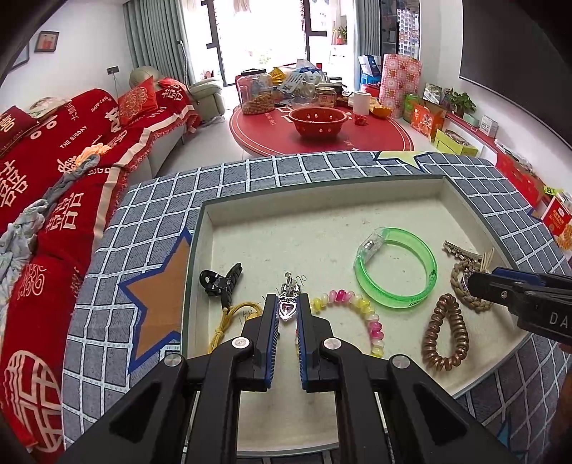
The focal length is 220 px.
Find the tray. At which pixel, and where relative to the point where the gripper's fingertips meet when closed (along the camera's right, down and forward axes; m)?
(322,200), offset (0.035, -0.080, 0.092)

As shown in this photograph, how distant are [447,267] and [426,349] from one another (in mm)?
91

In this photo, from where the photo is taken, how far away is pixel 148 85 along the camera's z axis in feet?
4.033

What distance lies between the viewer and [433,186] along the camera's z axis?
225 mm

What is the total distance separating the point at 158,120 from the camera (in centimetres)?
114.7

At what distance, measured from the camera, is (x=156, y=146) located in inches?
44.38

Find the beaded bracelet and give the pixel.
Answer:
(372, 318)

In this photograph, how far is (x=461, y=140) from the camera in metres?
1.277

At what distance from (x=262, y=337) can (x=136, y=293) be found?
6.90 inches

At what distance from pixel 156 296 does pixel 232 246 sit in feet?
0.299

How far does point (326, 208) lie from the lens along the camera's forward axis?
22.8cm

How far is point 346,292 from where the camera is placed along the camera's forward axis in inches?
6.59

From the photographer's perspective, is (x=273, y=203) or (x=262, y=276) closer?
(x=262, y=276)

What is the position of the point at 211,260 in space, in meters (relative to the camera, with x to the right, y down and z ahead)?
(-0.073, 0.015, 0.199)

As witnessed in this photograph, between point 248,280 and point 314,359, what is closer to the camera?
point 314,359

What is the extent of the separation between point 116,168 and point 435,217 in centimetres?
113.7

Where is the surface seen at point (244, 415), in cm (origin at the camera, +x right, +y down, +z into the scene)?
(-3.0, 11.5, 11.3)

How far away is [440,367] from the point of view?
11.0cm

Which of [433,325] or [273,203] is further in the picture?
[273,203]
